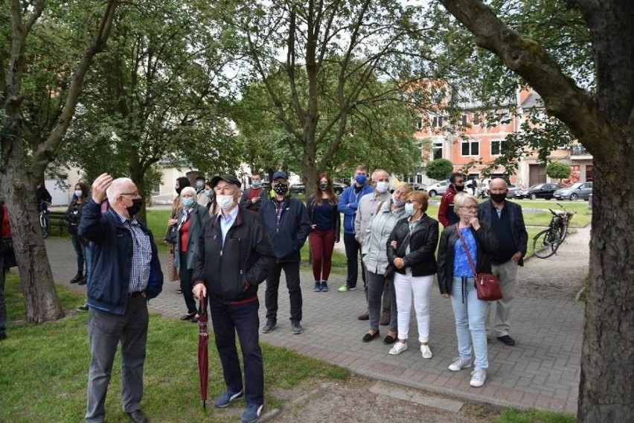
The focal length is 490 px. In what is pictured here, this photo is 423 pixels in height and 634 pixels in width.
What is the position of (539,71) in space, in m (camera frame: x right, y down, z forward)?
(1.29, -0.81, 2.85)

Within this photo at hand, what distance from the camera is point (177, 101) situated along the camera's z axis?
42.0 ft

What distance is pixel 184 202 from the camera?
22.1 ft

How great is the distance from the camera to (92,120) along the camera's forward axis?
39.8ft

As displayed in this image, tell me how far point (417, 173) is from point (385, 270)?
5003cm

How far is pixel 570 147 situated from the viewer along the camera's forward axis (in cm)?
880

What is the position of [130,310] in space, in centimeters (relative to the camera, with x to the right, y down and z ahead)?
(-145, 77, 382)

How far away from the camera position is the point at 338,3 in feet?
35.7

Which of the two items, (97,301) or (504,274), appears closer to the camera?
(97,301)

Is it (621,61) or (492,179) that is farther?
(492,179)

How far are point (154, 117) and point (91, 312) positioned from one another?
9778mm

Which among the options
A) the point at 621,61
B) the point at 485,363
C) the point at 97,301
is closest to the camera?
the point at 621,61

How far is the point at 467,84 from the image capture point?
11125 mm

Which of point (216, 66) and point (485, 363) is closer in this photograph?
point (485, 363)

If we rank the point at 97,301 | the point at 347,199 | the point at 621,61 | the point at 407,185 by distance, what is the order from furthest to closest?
the point at 347,199, the point at 407,185, the point at 97,301, the point at 621,61

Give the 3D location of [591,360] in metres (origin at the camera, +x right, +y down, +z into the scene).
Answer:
(1.81, 0.99, 3.25)

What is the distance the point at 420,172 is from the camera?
52.1 m

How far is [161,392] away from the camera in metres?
4.45

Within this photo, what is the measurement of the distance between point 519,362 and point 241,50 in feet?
29.6

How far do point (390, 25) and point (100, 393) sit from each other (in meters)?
10.1

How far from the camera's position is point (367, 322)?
654 cm

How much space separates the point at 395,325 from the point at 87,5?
29.2 ft

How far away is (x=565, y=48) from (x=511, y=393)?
5895 mm
